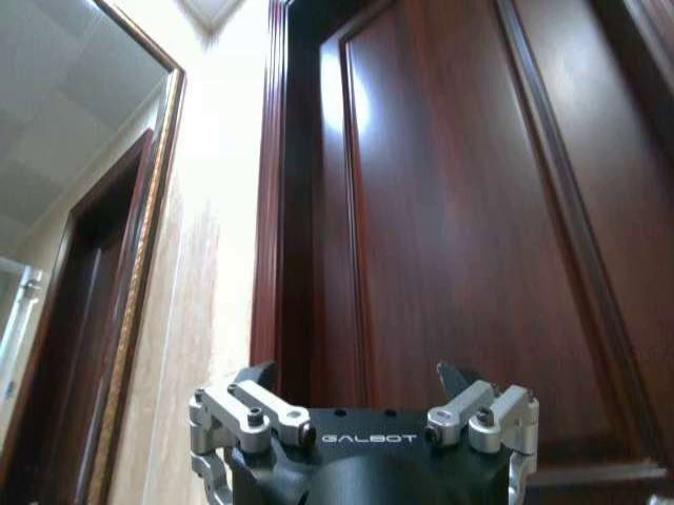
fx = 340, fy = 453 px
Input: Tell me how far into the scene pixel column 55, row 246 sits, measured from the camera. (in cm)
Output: Estimated at 180.2 cm.
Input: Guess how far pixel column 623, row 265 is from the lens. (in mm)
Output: Approximately 491 mm.
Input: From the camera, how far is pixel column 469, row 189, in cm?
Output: Roughly 66.7 cm.
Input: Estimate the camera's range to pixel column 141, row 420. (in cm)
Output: 87.7 cm or so.
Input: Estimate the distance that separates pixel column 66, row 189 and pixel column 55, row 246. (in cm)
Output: They're about 29.4 cm apart.
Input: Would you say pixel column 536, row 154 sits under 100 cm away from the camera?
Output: yes
